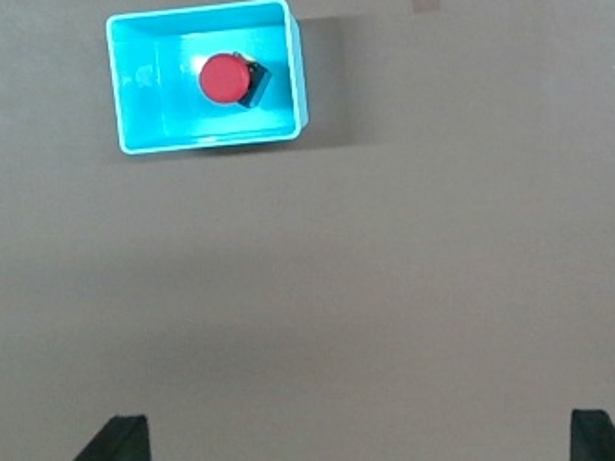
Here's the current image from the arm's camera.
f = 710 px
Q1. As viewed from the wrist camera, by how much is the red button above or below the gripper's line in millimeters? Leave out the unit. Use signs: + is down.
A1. -91

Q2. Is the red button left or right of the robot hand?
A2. left

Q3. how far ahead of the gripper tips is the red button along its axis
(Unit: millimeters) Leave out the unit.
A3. 379

